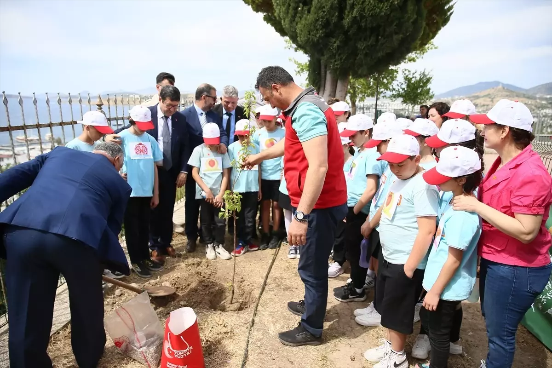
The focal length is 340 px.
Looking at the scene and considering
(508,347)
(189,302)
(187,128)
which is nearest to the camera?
(508,347)

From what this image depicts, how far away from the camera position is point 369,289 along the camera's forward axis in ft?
13.1

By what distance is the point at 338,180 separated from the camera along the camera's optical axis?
8.95 ft

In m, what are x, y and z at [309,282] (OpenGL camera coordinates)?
(0.27, -0.81, -2.82)

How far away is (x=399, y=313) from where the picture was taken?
2473 mm

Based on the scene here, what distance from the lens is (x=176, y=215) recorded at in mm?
6582

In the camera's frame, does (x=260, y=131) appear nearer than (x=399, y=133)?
No

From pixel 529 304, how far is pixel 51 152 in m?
3.33

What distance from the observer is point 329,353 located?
2.91 metres

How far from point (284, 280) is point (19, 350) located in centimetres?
268

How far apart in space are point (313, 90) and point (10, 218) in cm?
227

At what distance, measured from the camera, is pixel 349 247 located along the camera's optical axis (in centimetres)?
367

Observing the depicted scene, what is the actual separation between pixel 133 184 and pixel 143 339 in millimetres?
1832

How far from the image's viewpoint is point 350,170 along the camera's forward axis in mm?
3811

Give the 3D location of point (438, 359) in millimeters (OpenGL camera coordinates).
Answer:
(1129, -1215, -2377)

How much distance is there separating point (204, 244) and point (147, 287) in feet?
5.37

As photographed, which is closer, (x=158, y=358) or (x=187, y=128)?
(x=158, y=358)

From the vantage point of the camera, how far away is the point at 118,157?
2.72 m

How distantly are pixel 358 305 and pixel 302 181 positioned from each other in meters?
1.82

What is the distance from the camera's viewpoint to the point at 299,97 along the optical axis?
2.55 m

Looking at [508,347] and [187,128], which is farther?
[187,128]

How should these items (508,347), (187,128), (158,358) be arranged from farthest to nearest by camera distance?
(187,128)
(158,358)
(508,347)

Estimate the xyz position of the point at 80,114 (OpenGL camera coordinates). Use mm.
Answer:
(-2466, 880, -4324)
